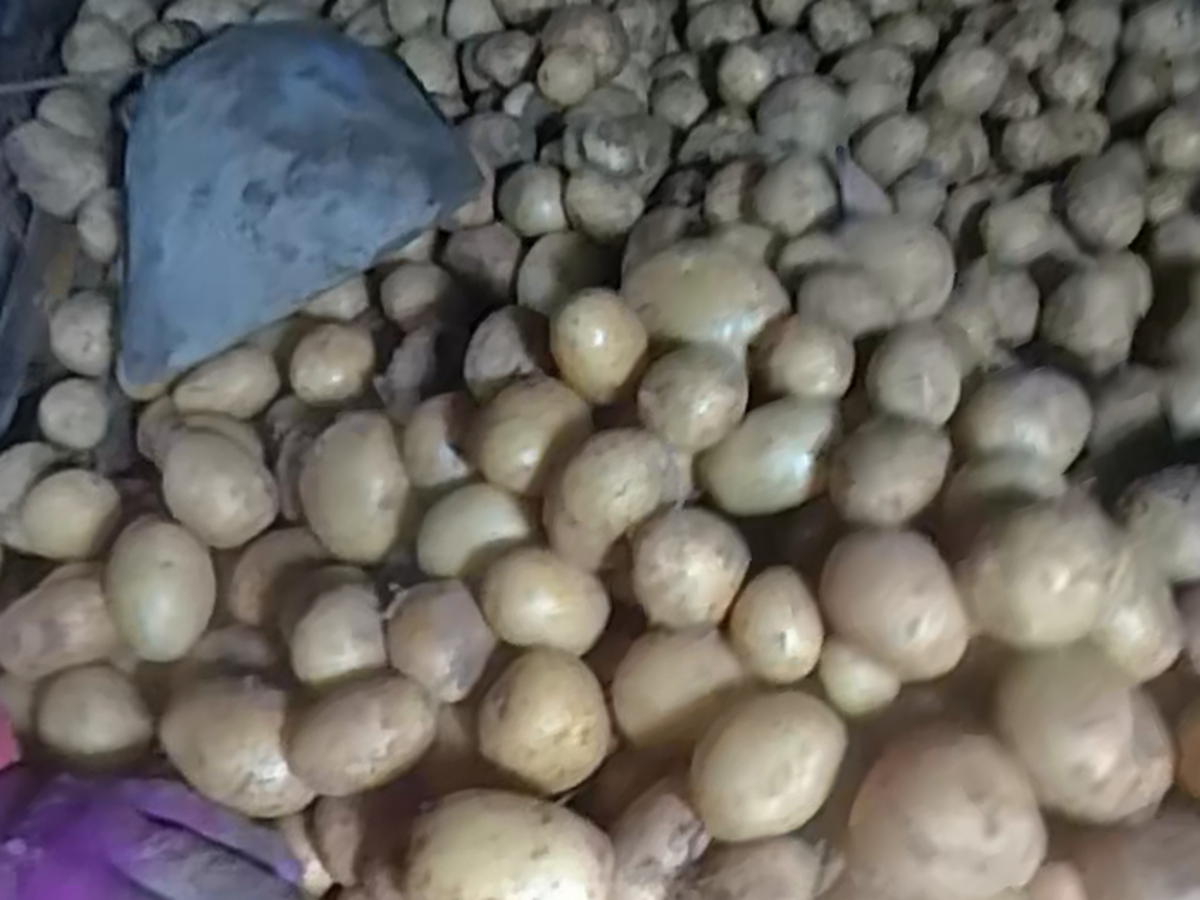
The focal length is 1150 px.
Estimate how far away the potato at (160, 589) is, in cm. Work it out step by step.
Edge pixels: (156, 516), (156, 662)
Real size: about 5.7 cm
Size in pixels = 662 - 516 = 146 px
Depth = focal length * real size / size in pixels = 1150 * 5.7 / 146 = 44.9 cm
